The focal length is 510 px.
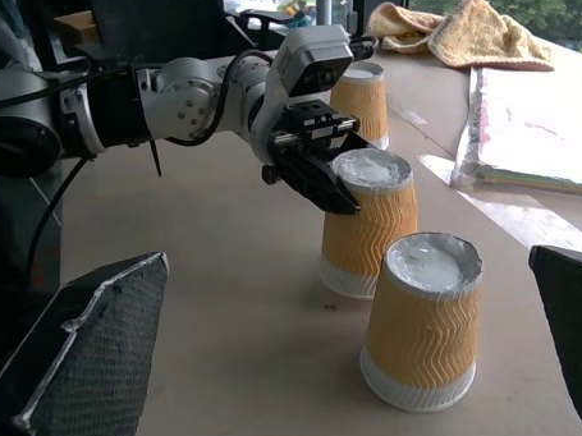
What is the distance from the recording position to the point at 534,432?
0.272 m

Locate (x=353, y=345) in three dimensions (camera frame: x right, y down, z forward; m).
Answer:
(0.041, 0.084, 0.331)

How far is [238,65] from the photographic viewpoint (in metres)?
0.414

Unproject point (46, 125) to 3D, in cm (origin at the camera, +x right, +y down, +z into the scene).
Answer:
(-19.0, -7.2, 39.1)

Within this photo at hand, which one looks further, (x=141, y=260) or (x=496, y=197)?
(x=496, y=197)

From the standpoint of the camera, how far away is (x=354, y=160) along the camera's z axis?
1.130 ft

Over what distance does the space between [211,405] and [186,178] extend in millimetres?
264

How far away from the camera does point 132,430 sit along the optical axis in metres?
0.082

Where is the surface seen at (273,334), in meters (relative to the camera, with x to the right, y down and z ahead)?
(-0.012, 0.079, 0.342)

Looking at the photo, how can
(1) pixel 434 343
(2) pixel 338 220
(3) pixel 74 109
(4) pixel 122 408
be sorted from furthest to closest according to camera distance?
1. (3) pixel 74 109
2. (2) pixel 338 220
3. (1) pixel 434 343
4. (4) pixel 122 408

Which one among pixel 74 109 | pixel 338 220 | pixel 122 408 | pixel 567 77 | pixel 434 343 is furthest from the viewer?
pixel 567 77

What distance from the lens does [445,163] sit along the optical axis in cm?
51.4

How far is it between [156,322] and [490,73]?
2.225 feet

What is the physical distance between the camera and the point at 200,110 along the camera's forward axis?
0.422 m

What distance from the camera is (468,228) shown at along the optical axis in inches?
16.78

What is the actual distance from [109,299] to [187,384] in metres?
0.252

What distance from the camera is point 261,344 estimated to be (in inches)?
13.20

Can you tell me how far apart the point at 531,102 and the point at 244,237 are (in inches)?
15.29

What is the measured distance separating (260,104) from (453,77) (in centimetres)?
42.7

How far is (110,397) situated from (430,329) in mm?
219

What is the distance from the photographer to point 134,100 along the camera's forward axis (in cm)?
41.1

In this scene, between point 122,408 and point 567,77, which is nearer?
point 122,408

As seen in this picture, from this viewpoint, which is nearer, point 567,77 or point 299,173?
point 299,173
